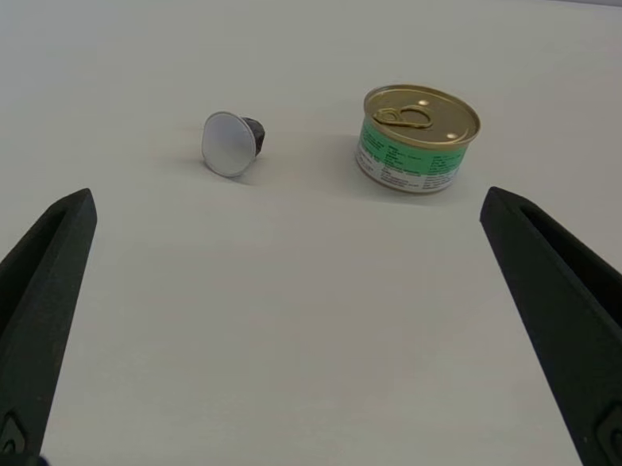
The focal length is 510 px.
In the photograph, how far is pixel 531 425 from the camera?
208mm

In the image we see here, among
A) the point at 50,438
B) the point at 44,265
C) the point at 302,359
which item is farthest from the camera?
the point at 302,359

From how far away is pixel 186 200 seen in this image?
0.28 meters

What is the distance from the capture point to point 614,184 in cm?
34.6

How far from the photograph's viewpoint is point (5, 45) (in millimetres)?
385

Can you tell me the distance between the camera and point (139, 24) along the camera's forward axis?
0.45 m

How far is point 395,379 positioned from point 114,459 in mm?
112

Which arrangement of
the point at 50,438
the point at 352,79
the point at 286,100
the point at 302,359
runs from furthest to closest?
1. the point at 352,79
2. the point at 286,100
3. the point at 302,359
4. the point at 50,438

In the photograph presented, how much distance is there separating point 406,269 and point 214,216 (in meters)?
0.10

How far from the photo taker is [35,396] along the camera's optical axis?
3.10 inches

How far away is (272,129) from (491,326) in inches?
7.21

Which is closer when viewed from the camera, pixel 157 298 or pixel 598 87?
pixel 157 298

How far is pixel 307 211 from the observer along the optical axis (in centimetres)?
28.3

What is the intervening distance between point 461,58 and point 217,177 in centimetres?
28.3

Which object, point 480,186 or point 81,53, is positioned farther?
point 81,53

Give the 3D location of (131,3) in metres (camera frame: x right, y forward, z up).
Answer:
(-0.174, 0.478, 0.223)

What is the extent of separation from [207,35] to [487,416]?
0.38 meters

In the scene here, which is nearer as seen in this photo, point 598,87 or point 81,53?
point 81,53

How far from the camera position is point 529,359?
0.23 m

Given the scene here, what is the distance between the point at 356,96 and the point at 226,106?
0.327ft

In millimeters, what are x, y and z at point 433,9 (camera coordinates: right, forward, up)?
(129, 560, 240)

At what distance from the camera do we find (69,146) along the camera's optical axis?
0.979ft

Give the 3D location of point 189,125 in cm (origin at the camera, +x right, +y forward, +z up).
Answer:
(-8.1, 33.2, 7.1)
